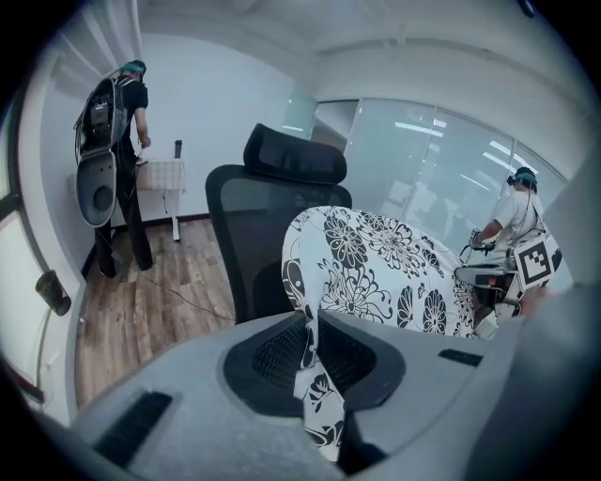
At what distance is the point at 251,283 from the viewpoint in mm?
377

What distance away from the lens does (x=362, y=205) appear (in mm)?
1934

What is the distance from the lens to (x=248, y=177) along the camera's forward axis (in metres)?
0.34

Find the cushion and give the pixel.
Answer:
(377,272)

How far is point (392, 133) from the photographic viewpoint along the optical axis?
141.7 centimetres

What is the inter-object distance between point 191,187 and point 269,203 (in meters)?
1.87

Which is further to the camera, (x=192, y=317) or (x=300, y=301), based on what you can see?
(x=192, y=317)

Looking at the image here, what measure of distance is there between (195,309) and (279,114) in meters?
2.58

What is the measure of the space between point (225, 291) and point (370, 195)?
2.04 metres

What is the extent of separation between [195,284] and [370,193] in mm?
2247

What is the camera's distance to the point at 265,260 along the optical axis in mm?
396

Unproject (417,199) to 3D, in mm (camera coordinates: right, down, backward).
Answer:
(1383, -501, -1424)

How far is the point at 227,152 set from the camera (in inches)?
62.09

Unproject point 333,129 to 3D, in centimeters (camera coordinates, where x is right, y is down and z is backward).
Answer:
(65.1, -242.0, -257.8)

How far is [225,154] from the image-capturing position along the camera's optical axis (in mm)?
1578

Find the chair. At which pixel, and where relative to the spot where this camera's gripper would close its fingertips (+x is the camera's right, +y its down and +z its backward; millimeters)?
(272, 216), offset (-96, -122, -284)

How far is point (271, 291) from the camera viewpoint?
41.6 centimetres

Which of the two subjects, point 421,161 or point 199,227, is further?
point 199,227

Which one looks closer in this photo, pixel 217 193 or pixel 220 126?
pixel 217 193
